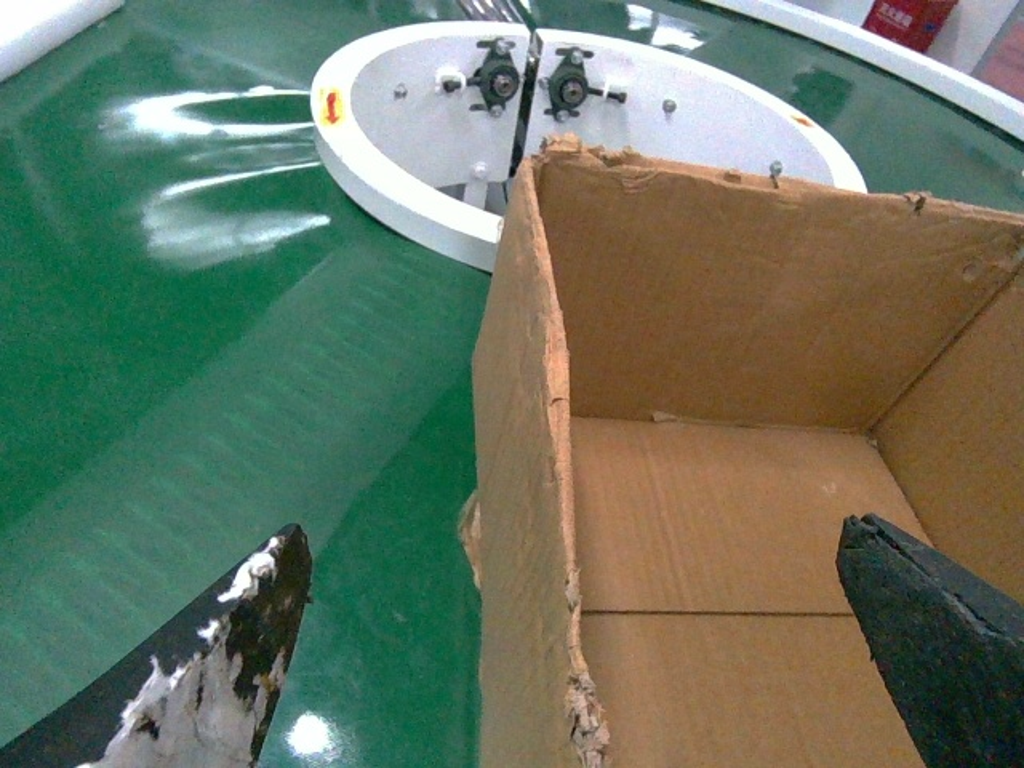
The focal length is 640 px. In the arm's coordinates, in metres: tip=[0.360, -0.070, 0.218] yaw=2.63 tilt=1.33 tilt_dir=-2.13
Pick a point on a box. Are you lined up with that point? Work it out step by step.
Box: pixel (727, 364)
Spot straight below the gripper: below the picture
Gap right in the picture ~ 0.160 m
Gap up in the picture ~ 0.266 m
Picture right, in the arm's axes = (cos(yaw), sin(yaw)) = (cos(2.63), sin(2.63)) = (-0.872, 0.490)
Picture up, in the arm's axes = (-sin(yaw), cos(yaw)) = (-0.490, -0.872)
Move = gap right * picture right + gap up * picture up = 0.160 * (-0.872, 0.490) + 0.266 * (-0.490, -0.872) = (-0.270, -0.154) m
New position = tip + move = (0.360, -0.070) + (-0.270, -0.154) = (0.090, -0.224) m
Length of the move = sqrt((-0.270)**2 + (-0.154)**2) = 0.311 m
Lined up (within 0.02 m)? 0.311 >= 0.02, so no
